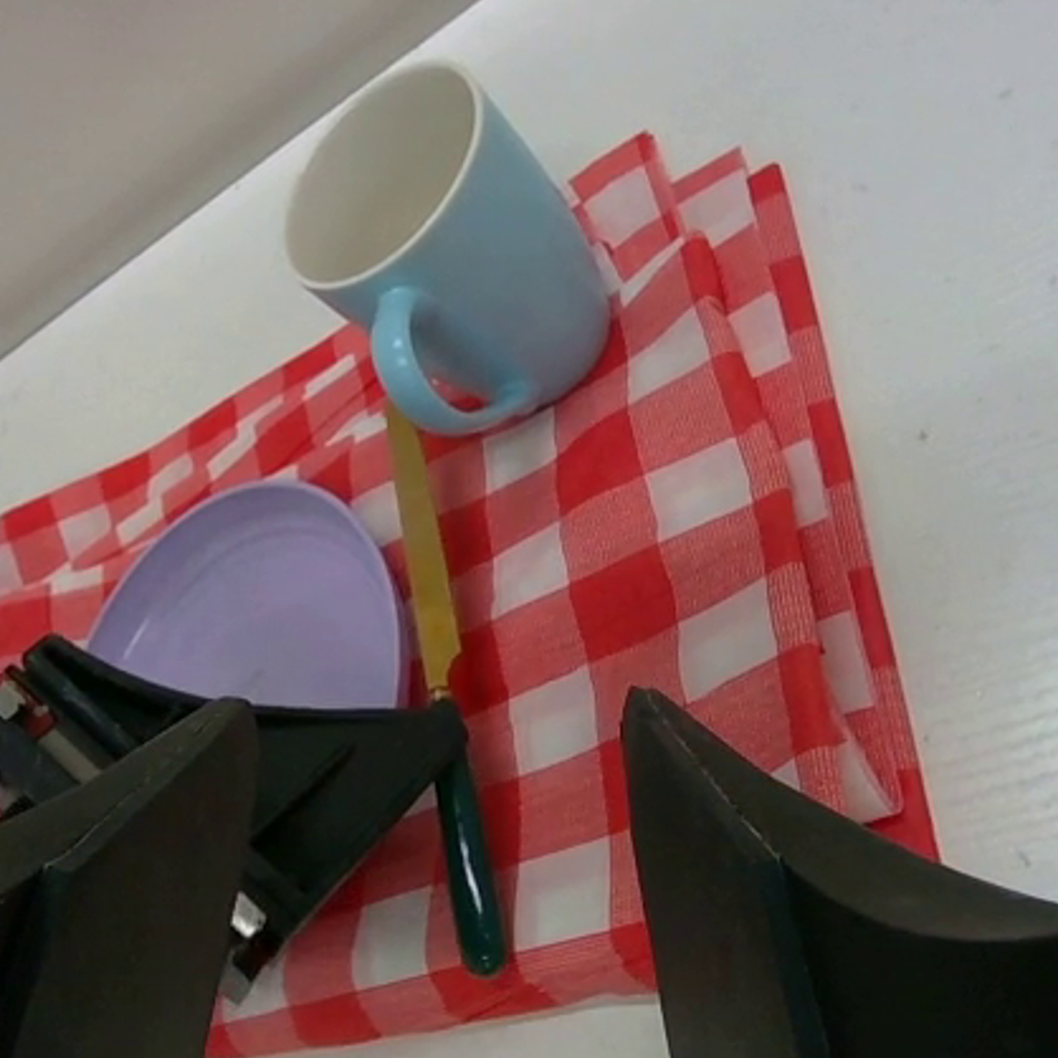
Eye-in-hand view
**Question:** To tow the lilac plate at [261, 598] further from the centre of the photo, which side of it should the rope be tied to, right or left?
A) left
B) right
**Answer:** A

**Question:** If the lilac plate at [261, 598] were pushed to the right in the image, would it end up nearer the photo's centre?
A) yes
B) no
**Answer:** A

